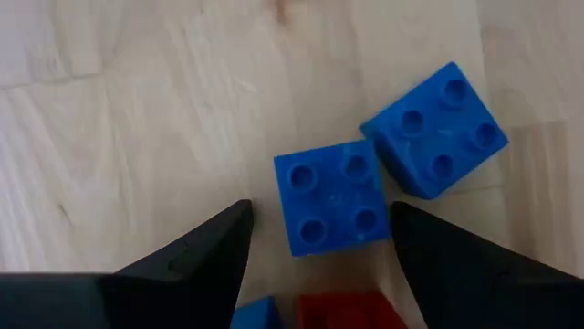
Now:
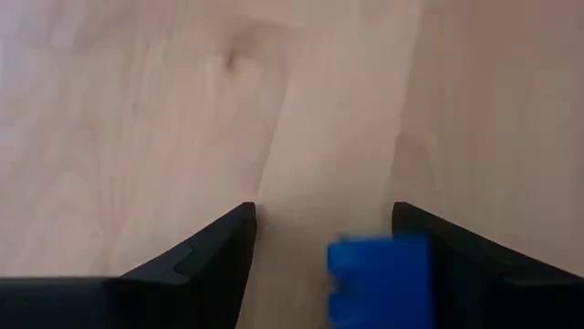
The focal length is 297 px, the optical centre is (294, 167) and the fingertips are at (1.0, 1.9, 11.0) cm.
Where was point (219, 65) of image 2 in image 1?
[271, 20]
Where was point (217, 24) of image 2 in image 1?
out of view
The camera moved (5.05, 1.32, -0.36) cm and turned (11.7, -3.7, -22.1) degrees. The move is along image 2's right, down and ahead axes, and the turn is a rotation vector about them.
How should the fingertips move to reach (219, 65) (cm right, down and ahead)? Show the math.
In image 1: (271, 20)
Lens distortion: small
Without the rotation = (271, 20) rotated by (-11.7, 3.7, 22.1) degrees = (333, 93)
Shift in x = 333 - 219 = 114 px
Pixels from centre = 333 - 294 = 39 px
Depth = (focal length * move right - pixels from centre * move ahead) / shift = (297 * 5.05 - 39 * (-0.36)) / 114 = (1499.85 - (-14.04)) / 114 = 1513.89 / 114 = 13.3 cm
Right of the camera = (x - centre x) * depth / focal length = (219 - 294) * 13.3 / 297 = -3.4 cm
Down from the camera = (y - centre y) * depth / focal length = (65 - 167) * 13.3 / 297 = -4.6 cm
Offset = (right, down, depth) - fingertips = (-3.4, -4.6, 13.3) - (1.0, 1.9, 11.0) = (-4.4, -6.5, 2.3) cm
If I closed now, would that point be between the fingertips? no
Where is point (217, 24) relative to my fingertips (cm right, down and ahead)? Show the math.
In image 1: out of view, so can't triangulate
Depth by eye ≈ 13.8 cm
Right of the camera = (x - centre x) * depth / focal length = (217 - 294) * 13.8 / 297 = -3.6 cm
Down from the camera = (y - centre y) * depth / focal length = (24 - 167) * 13.8 / 297 = -6.6 cm
Offset = (right, down, depth) - fingertips = (-3.6, -6.6, 13.8) - (1.0, 1.9, 11.0) = (-4.6, -8.5, 2.8) cm
If I closed now, would that point be between the fingertips? no
